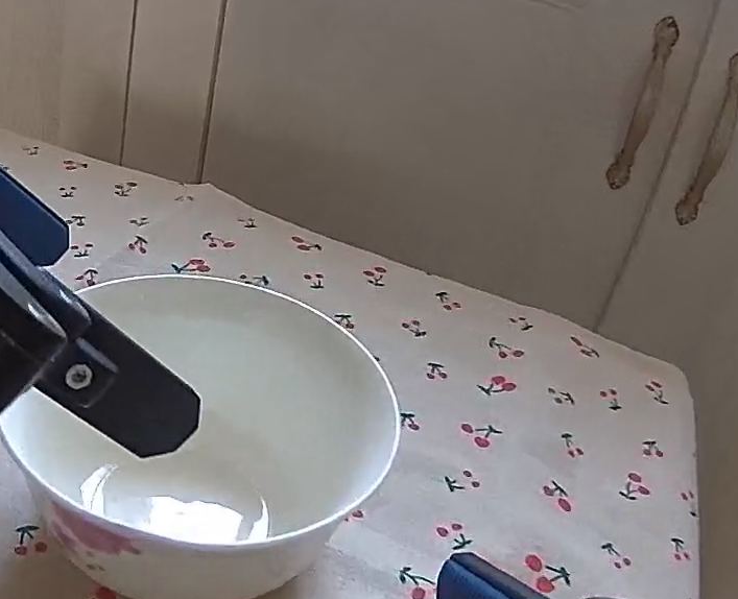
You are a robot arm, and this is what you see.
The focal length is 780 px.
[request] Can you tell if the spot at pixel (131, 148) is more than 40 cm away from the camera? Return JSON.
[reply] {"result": true}
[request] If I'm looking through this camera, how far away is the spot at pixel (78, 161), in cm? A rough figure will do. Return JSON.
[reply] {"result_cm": 44}
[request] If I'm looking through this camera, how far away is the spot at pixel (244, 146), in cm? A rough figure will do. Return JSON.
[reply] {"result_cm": 68}
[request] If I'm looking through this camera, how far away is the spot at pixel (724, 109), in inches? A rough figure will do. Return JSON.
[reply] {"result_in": 21}
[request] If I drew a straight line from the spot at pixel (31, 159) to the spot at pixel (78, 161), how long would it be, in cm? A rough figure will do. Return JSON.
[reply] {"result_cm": 3}
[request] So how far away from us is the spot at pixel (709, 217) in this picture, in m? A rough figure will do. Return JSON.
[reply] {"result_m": 0.58}
